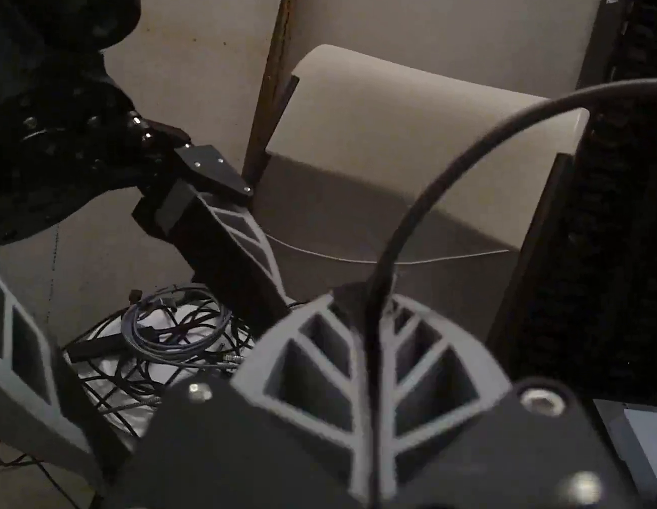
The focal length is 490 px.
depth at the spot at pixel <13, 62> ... 13.6 cm.
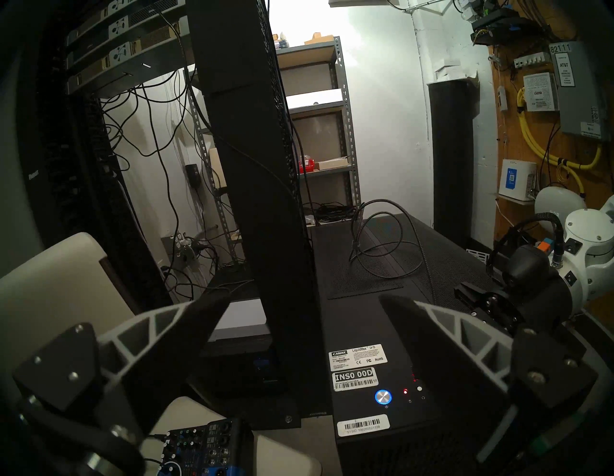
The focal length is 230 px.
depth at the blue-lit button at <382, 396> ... 22.9 cm.
